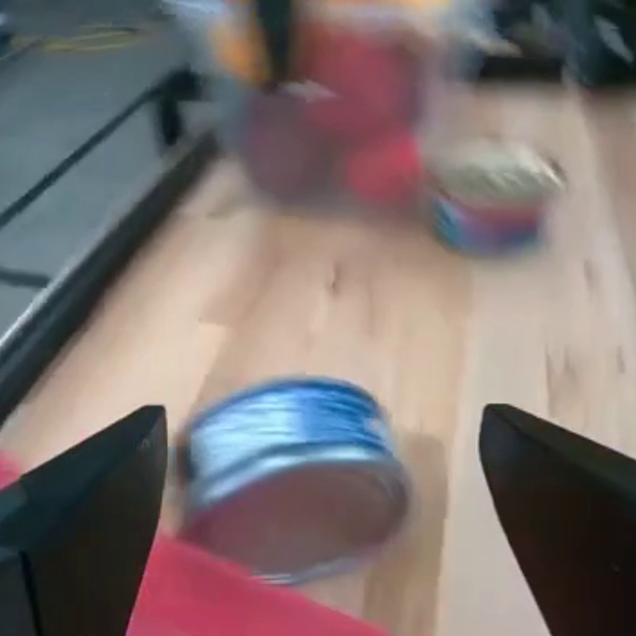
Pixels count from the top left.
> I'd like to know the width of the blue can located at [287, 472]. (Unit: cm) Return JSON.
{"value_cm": 7.3}
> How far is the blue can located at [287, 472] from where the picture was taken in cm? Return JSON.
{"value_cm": 18.5}
